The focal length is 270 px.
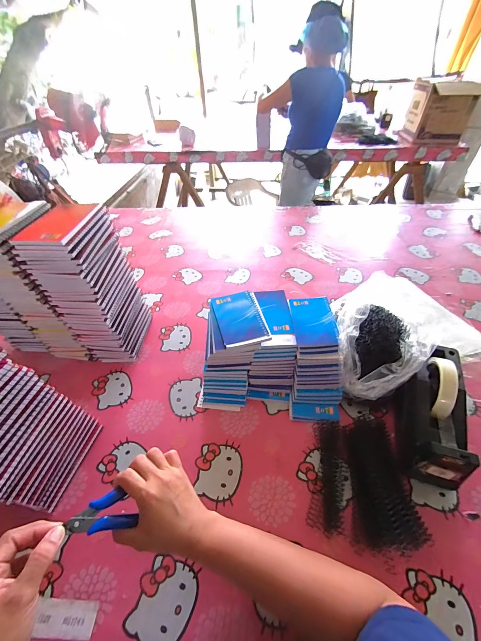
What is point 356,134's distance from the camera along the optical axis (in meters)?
1.831

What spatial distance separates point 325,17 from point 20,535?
1.916 metres

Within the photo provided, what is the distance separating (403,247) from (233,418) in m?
0.767

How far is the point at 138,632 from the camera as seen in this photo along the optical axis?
12.17 inches

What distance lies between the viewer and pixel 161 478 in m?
0.321

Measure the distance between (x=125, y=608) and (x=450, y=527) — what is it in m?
0.431

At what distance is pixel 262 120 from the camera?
66.87 inches

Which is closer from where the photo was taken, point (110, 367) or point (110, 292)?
point (110, 292)

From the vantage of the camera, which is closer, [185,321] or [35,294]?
[35,294]

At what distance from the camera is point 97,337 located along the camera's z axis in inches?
20.68

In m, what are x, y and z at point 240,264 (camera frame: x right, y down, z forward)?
(0.001, -0.171, 0.817)

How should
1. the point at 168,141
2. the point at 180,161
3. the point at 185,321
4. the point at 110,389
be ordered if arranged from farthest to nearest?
the point at 168,141 > the point at 180,161 > the point at 185,321 > the point at 110,389

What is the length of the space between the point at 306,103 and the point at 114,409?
1.725 meters

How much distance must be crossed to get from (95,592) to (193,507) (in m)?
0.168

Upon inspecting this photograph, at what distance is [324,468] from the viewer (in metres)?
0.415

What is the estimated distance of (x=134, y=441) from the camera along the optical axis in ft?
1.512

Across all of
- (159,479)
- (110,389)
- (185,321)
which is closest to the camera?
(159,479)

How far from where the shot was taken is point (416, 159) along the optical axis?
1686mm

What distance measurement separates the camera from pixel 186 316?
66.7 centimetres

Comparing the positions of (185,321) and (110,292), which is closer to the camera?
(110,292)

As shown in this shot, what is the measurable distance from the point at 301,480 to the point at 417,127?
2126 millimetres

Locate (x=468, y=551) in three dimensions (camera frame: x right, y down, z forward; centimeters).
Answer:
(29.3, 29.8, 34.5)

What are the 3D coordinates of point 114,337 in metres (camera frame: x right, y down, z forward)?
(-0.245, 0.032, 0.519)
